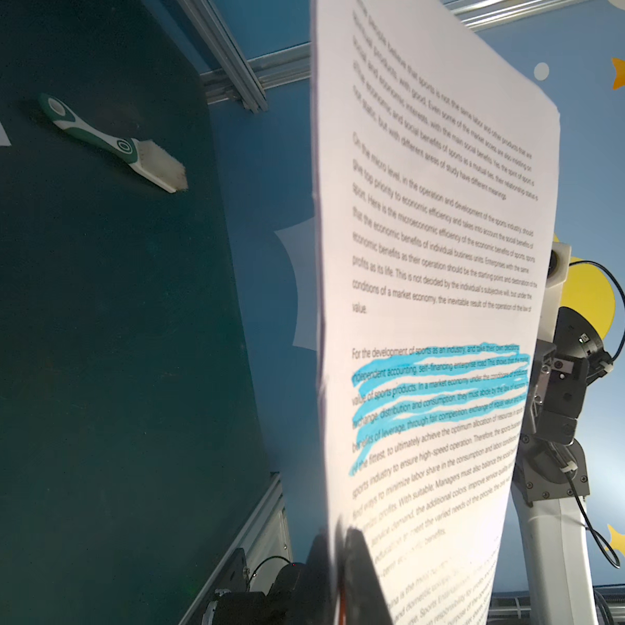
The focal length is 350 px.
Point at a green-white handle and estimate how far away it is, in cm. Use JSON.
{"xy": [62, 115], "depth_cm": 30.2}
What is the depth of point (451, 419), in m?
0.133
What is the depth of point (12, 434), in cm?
24.4
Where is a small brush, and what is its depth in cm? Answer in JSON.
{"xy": [142, 154], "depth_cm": 38.9}
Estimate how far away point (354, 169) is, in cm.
9.0
